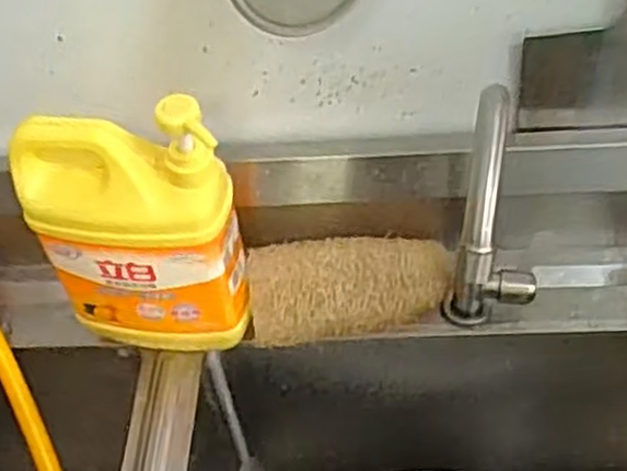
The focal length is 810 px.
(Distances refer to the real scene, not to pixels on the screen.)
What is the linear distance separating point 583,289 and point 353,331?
0.207 m

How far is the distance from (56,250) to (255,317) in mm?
163

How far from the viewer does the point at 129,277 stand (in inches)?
23.22

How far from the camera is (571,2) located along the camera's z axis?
58.4 cm

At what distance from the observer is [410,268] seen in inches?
25.68

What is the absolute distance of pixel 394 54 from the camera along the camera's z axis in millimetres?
625

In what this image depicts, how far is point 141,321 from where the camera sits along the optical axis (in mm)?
638

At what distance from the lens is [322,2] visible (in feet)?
1.586

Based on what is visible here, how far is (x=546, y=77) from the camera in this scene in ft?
2.079

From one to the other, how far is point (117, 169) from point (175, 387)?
0.205m

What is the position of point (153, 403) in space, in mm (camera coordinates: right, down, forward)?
(-127, 134, 643)

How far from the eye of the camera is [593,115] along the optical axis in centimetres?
65.5

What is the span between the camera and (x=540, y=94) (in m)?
0.644

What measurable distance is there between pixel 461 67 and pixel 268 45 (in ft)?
0.490

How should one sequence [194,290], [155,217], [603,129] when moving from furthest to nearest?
[603,129]
[194,290]
[155,217]

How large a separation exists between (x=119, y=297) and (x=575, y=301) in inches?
15.10

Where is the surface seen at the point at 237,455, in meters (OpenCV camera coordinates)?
(-0.075, 0.219, 0.806)

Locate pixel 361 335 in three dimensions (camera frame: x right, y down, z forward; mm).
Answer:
(39, 82, 662)

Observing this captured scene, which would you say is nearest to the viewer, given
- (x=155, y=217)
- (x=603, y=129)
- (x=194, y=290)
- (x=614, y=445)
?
(x=155, y=217)

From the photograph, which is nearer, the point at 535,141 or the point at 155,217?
the point at 155,217

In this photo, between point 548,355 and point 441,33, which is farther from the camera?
point 548,355

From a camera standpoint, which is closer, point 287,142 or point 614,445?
point 287,142

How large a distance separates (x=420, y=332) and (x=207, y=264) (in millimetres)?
206
